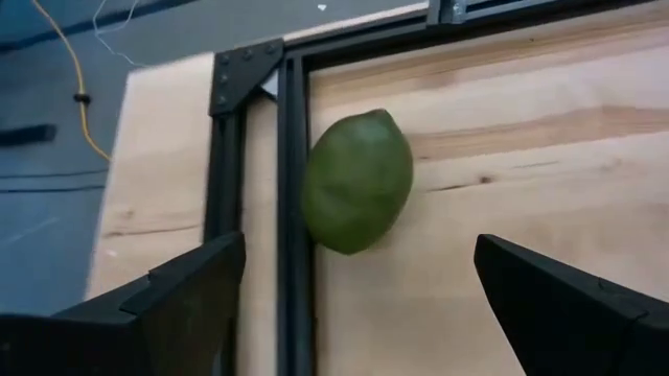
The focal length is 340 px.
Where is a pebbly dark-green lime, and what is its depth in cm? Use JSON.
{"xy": [359, 173], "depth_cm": 18.7}
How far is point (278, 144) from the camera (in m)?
0.250
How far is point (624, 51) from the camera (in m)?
0.229
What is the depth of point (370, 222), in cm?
18.9
